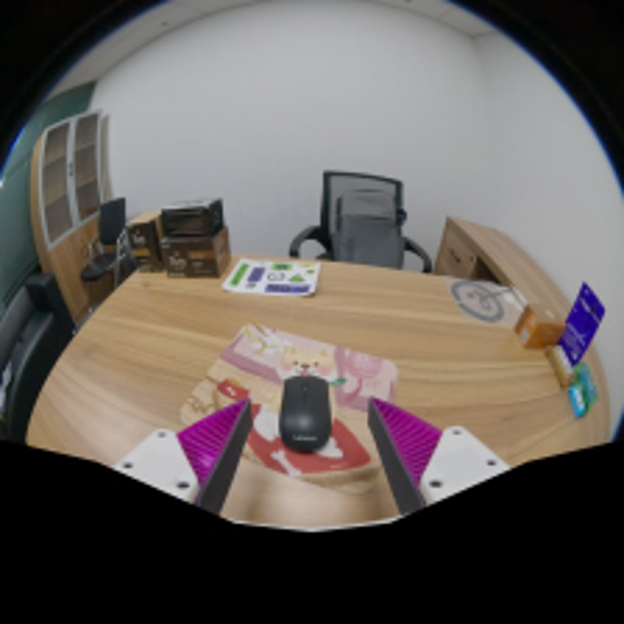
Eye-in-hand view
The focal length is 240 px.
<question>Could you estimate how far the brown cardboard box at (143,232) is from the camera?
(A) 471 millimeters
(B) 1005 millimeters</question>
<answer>(A)</answer>
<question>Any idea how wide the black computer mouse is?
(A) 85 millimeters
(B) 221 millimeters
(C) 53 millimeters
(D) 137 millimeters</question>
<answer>(C)</answer>
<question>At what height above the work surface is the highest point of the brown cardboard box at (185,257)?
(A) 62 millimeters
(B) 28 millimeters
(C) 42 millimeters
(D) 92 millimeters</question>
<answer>(D)</answer>
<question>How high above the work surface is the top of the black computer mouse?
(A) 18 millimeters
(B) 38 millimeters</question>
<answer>(B)</answer>
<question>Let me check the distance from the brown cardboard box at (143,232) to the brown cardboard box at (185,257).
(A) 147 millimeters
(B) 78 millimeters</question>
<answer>(A)</answer>
